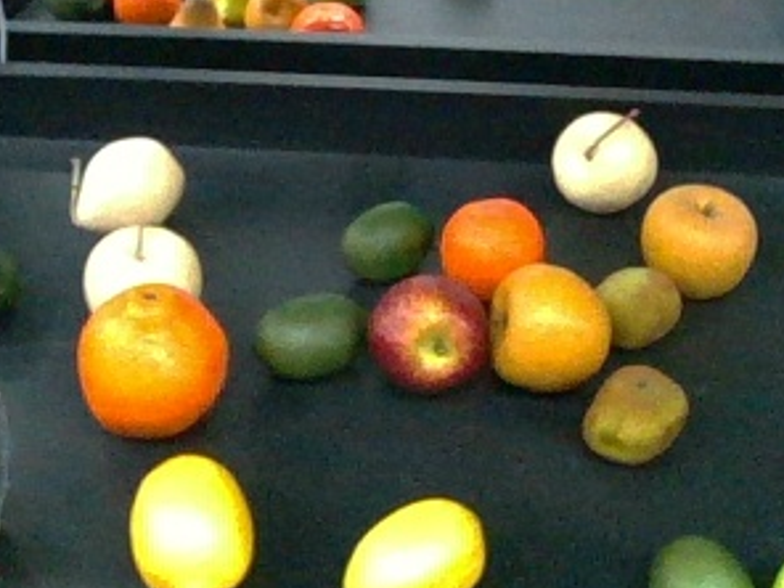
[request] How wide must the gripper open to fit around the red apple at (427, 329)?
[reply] Probably around 8.1 centimeters.
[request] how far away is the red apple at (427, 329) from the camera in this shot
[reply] 70.4 centimeters or so.
